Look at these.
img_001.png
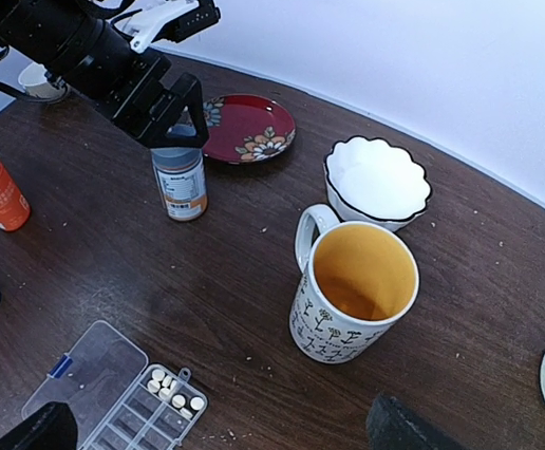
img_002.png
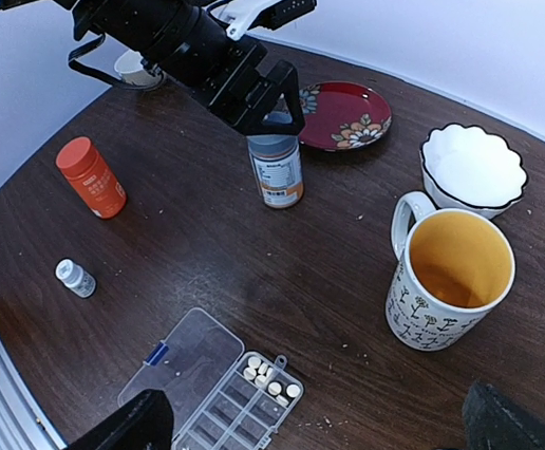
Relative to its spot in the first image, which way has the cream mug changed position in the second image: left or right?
right
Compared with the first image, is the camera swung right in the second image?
no
